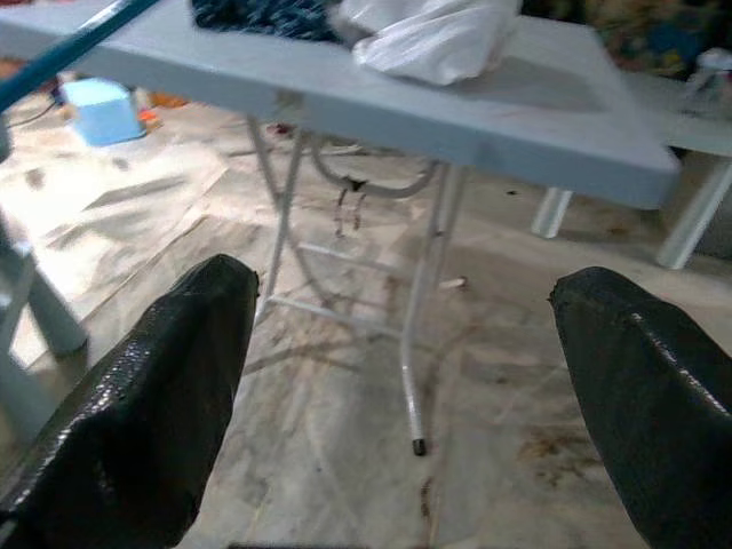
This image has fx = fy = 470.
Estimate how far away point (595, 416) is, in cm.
8.3
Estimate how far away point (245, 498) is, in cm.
83.3
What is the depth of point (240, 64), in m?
0.474
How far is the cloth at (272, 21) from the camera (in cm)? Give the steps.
Physical size ≈ 16.2 cm
Edge pixels: (195, 21), (327, 21)
Size in the image = 327 - 195 = 132 px
Depth = focal length * physical size / size in the image = 470 * 16.2 / 132 = 57.7 cm
